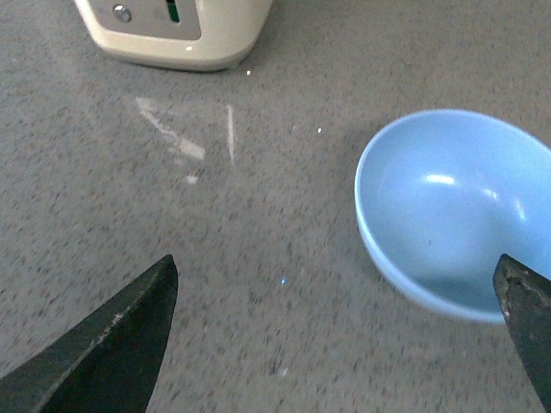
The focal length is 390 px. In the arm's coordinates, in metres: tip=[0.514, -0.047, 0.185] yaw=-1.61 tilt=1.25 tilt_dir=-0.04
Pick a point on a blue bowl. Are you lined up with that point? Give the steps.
Blue bowl: at (459, 189)
Going straight down, the gripper lands at: (298, 396)
Error right in the picture ≈ 0.109 m
Error up in the picture ≈ 0.125 m
Picture right, in the arm's axes = (cos(yaw), sin(yaw)) = (cos(-1.61), sin(-1.61)) = (-0.039, -0.999)
Picture up, in the arm's axes = (-sin(yaw), cos(yaw)) = (0.999, -0.039)
Move = error right × picture right + error up × picture up = 0.109 × (-0.039, -0.999) + 0.125 × (0.999, -0.039) = (0.121, -0.114) m
New position = tip + move = (0.514, -0.047) + (0.121, -0.114) = (0.635, -0.161) m
Distance to move = √(0.121² + (-0.114)²) = 0.166 m
Lined up (within 0.02 m)? 0.166 ≥ 0.02, so no
